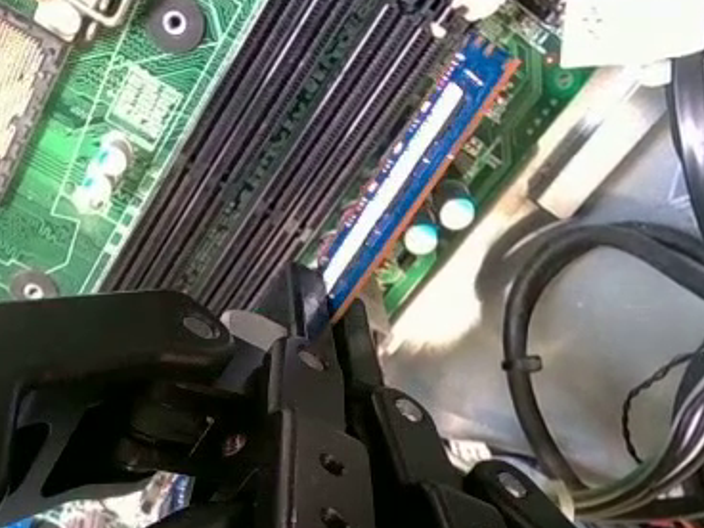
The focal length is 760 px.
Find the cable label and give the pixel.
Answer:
(638, 20)

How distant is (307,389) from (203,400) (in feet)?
0.050

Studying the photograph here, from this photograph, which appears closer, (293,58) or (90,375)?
(90,375)

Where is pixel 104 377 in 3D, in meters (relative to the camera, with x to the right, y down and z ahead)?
(-0.030, 0.014, 0.090)

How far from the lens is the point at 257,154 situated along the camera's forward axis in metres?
0.168

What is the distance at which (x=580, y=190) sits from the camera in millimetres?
189

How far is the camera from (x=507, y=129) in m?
0.175

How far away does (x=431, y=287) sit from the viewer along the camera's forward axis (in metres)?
0.204

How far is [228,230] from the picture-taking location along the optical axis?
0.174m

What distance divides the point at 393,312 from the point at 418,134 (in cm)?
7.0

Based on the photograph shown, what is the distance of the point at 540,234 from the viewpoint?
201 mm

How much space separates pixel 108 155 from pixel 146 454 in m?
0.088

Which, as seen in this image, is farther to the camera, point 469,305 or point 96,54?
point 469,305

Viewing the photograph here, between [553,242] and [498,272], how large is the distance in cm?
1.6

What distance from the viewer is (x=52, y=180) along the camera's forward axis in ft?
0.559

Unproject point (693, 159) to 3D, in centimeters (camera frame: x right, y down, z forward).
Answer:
(6.2, -1.9, 14.6)

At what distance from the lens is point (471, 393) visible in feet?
0.730

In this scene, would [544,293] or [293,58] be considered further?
[544,293]
